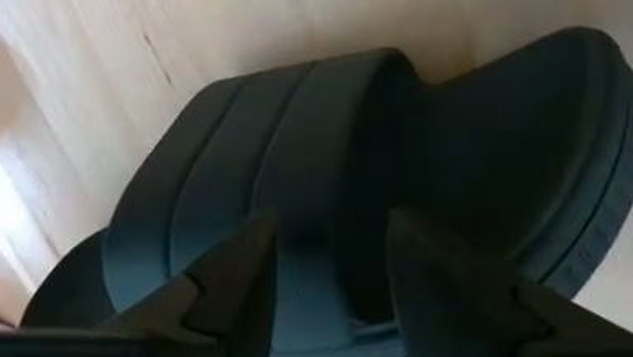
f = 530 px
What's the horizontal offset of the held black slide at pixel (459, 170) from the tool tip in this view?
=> 29 mm to the right
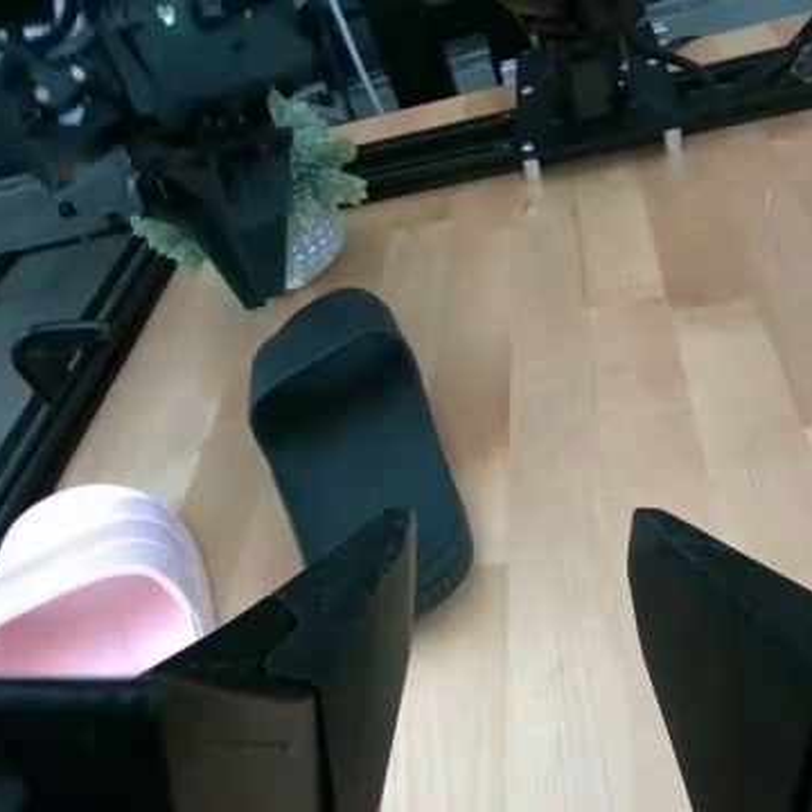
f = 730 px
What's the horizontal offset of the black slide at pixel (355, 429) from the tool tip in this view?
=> 66 mm to the left
